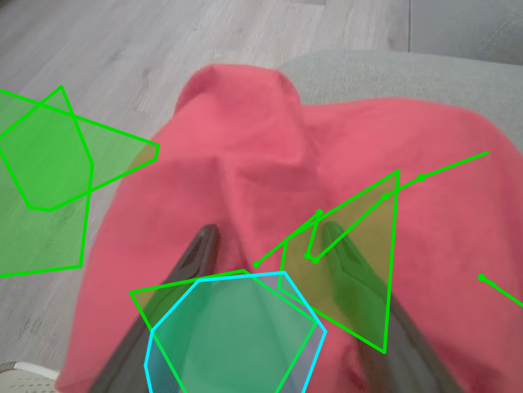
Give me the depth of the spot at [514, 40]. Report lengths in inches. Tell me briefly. Somewhere near 12.9 inches.
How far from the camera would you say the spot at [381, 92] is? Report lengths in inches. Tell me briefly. Looks like 8.6 inches.
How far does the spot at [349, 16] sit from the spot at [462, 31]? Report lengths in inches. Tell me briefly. roughly 21.9 inches
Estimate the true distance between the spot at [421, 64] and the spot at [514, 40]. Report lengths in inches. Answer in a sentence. It comes to 9.3 inches.
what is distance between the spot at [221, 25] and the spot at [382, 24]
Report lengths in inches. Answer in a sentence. That's roughly 21.3 inches.
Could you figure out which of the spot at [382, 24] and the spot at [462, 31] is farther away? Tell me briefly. Probably the spot at [382, 24].
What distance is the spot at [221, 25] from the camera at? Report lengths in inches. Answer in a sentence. I'd estimate 36.1 inches.
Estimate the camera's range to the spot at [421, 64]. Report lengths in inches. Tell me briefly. 9.2 inches from the camera.
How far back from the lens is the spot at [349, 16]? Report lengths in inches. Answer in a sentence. It's 33.3 inches away.
